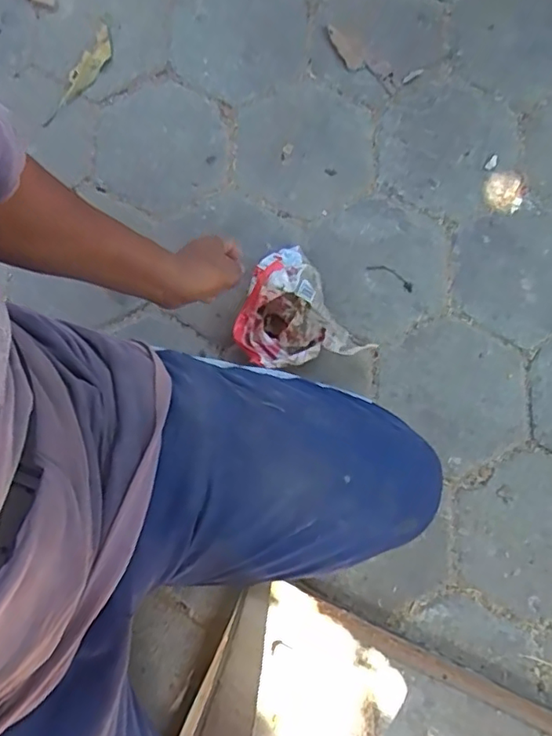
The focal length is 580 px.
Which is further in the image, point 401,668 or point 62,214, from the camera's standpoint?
point 401,668

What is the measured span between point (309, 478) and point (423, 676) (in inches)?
14.79

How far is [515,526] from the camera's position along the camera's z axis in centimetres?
73.0

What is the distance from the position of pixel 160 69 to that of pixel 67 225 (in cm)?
50.2

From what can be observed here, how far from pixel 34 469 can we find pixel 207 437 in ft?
0.526

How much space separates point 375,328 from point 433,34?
0.454 m

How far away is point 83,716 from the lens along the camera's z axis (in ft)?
1.465

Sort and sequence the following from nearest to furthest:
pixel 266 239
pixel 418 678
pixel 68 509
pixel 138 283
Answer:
pixel 68 509, pixel 138 283, pixel 418 678, pixel 266 239

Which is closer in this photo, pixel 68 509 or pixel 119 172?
pixel 68 509

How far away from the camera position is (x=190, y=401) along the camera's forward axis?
0.489m

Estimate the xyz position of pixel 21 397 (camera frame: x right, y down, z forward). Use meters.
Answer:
(-0.141, 0.016, 0.322)

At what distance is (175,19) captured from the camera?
86.4cm

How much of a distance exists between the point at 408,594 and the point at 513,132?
25.26 inches

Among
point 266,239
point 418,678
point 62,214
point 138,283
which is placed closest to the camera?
point 62,214

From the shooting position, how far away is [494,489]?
2.423 feet

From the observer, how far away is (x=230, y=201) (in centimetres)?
81.7

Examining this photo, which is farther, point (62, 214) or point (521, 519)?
point (521, 519)

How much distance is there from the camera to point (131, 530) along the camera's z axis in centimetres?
44.3

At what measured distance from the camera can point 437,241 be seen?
0.798 metres

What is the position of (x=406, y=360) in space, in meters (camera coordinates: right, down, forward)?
(0.175, -0.009, 0.775)

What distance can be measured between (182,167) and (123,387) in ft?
1.542

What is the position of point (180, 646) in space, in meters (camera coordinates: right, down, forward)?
(-0.118, 0.344, 0.714)

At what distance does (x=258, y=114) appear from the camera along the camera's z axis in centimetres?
84.0
